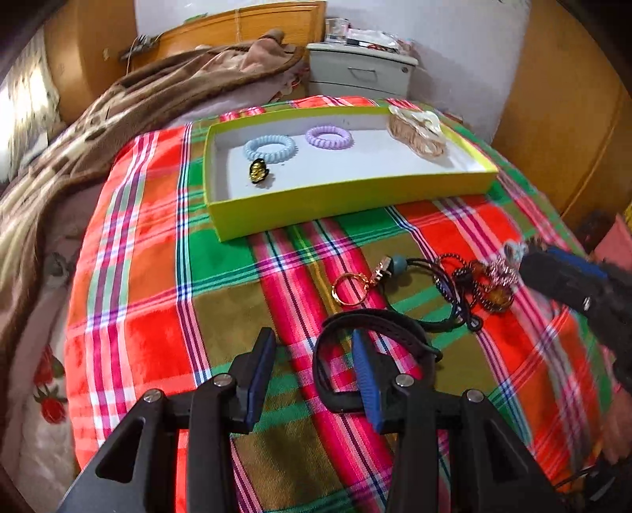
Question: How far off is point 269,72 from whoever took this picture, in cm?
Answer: 49.9 cm

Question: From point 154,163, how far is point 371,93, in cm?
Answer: 83.4 cm

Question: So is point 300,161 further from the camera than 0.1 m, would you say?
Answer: yes

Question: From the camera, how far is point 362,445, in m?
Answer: 0.095 m

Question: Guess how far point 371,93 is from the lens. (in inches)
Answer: 27.9 in

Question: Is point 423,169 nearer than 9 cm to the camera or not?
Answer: no

